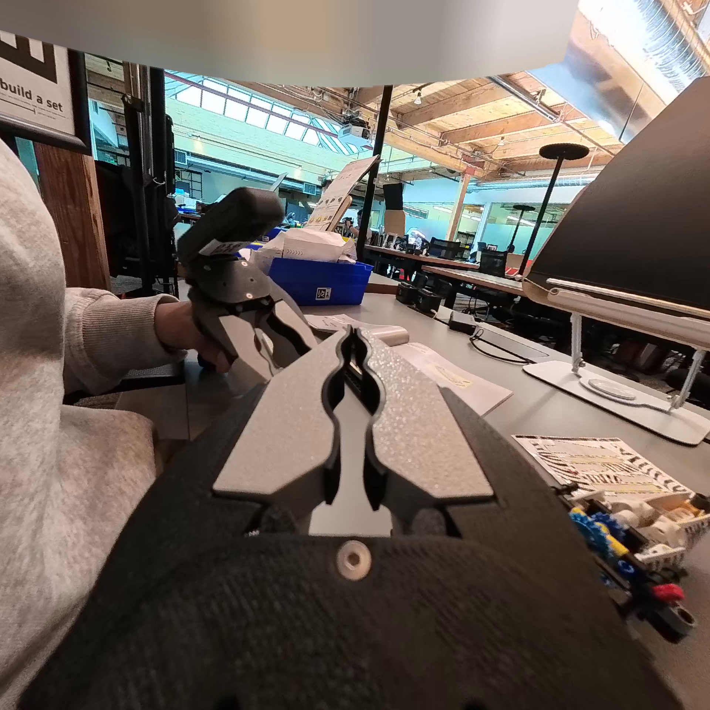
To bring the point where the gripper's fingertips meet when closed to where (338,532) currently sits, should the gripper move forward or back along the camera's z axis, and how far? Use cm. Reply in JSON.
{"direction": "forward", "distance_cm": 3.7}

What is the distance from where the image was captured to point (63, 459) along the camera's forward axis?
18.8 cm

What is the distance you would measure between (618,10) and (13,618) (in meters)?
3.85

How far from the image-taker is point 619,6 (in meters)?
2.11

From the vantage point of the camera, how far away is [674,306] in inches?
14.02

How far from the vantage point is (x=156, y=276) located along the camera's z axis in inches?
36.66

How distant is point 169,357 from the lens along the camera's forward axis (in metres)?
0.33

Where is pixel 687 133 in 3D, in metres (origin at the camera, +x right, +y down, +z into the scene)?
(0.492, -0.327, 0.440)

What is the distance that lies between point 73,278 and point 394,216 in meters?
2.49

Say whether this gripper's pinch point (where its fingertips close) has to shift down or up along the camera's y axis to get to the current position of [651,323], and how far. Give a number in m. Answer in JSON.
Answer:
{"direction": "up", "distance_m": 0.025}

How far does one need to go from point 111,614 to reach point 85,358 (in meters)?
0.34

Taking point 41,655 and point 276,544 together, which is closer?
point 276,544

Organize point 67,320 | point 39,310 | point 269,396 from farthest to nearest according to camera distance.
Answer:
1. point 67,320
2. point 39,310
3. point 269,396

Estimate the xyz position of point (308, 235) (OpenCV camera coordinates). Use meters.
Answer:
(-0.100, -0.256, 0.638)

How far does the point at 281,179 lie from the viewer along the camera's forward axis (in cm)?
209.6

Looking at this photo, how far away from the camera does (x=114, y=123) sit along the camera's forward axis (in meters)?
4.91

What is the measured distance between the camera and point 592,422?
0.39 metres

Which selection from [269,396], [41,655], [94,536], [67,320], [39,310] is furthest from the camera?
[67,320]

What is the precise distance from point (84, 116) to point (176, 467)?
75.2 cm

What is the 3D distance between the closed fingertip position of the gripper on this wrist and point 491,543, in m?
0.11

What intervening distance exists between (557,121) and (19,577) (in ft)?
21.39

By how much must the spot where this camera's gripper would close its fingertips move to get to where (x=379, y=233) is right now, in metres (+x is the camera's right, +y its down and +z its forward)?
(0.285, -1.391, 3.295)

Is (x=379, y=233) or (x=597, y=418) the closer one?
(x=597, y=418)

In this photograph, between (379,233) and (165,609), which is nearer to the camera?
(165,609)

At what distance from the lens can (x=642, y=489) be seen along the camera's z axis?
0.894 feet

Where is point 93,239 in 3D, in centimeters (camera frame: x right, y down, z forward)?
(-130.1, -57.7, 148.3)
